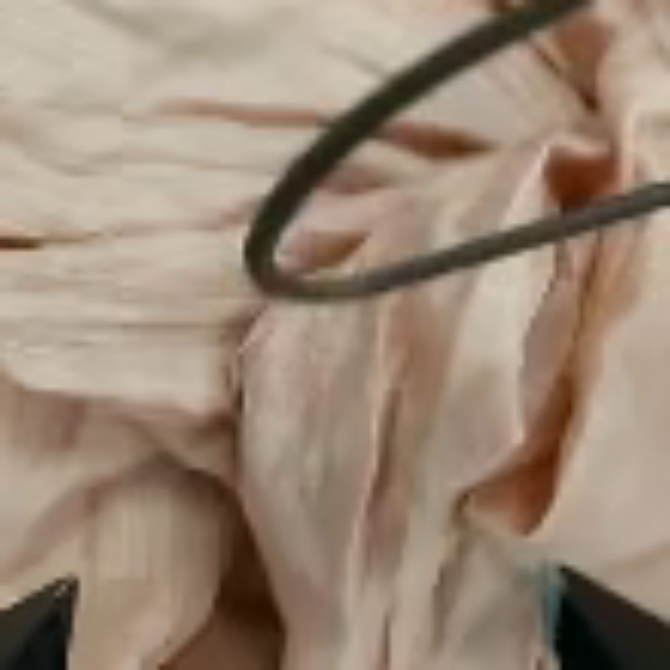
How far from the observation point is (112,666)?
33.5cm

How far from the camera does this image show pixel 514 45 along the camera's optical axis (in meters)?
0.367

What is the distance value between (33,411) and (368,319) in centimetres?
8.1

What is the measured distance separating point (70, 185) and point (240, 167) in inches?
1.58

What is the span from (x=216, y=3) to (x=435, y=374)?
4.03 inches

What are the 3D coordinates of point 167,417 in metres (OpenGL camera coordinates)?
(-0.038, -0.019, -0.330)

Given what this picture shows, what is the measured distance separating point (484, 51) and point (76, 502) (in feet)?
0.483

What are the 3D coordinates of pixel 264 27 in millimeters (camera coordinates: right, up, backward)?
(-17, 73, -349)

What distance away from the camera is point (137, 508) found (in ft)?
1.125

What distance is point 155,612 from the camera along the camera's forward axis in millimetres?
339

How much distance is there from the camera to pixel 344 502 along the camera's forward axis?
1.057 feet

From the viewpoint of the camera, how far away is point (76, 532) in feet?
1.122

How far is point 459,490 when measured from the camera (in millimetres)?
322

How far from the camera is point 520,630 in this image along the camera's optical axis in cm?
32.6

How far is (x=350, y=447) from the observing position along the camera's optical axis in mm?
322

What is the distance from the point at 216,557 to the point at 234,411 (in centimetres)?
3.9

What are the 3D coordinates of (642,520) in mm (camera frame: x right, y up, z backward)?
(70, -43, -337)

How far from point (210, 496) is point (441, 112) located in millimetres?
108
